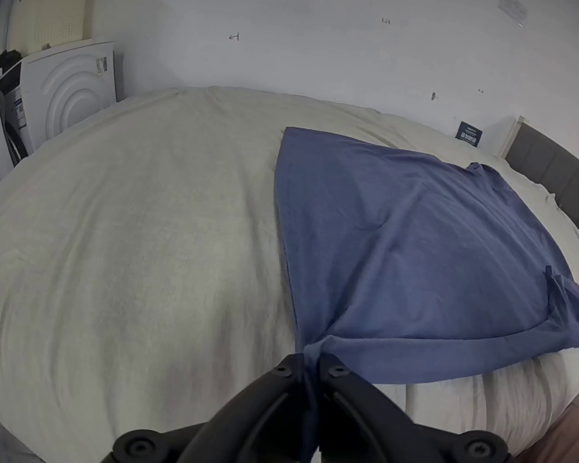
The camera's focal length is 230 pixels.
### Which is closest to the camera between the point at (252, 79) and the point at (501, 307)?
The point at (501, 307)

### Looking at this photo, would you say the point at (144, 297) is nearer to the camera than the point at (282, 228)? Yes or no?
Yes

### So how far away from us is the point at (237, 138) in this picture? A rough figure will do.
39 centimetres

### Determine the distance from the point at (237, 138) to the point at (501, 307). A rough figure will do.
46 centimetres

### Relative to the camera, is the point at (366, 145) nearer than the point at (359, 246)? Yes or no?
No

### How far apart, point to point, are the point at (282, 228) and the point at (144, 297)? A rough figure will do.
14 centimetres

